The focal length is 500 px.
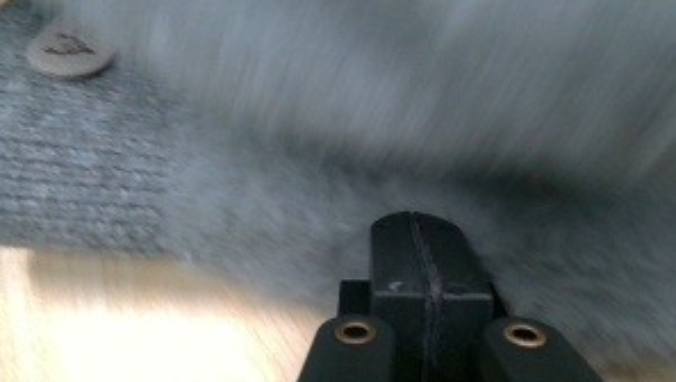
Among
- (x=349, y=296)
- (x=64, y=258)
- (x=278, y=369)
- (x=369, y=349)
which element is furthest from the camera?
(x=64, y=258)

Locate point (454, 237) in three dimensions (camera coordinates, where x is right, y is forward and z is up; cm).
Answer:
(2.2, 9.2, -0.9)

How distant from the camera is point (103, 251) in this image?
0.10m

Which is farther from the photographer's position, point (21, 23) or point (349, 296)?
point (21, 23)

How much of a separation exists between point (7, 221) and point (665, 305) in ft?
0.42

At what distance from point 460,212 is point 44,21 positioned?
110 mm

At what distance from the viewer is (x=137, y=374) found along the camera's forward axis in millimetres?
120

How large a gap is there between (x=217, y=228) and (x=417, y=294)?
46 millimetres

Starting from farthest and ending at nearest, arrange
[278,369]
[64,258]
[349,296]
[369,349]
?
1. [64,258]
2. [278,369]
3. [349,296]
4. [369,349]

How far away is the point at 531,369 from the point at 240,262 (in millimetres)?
66

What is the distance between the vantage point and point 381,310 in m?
0.07

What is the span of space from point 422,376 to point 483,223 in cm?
3.8

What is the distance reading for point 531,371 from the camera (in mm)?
59

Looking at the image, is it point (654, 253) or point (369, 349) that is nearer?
point (369, 349)

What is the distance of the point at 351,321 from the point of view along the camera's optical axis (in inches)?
2.80

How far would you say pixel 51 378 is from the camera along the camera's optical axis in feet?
0.40

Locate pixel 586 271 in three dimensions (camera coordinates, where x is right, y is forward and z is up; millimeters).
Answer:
(50, 96, -16)

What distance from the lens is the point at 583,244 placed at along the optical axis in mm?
99

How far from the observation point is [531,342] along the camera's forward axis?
0.07m

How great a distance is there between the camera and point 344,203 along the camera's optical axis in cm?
10.6

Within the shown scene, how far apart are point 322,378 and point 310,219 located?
1.88 inches

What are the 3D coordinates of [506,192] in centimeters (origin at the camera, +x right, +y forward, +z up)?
(3.5, 10.1, 0.0)

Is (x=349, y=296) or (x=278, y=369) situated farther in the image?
(x=278, y=369)
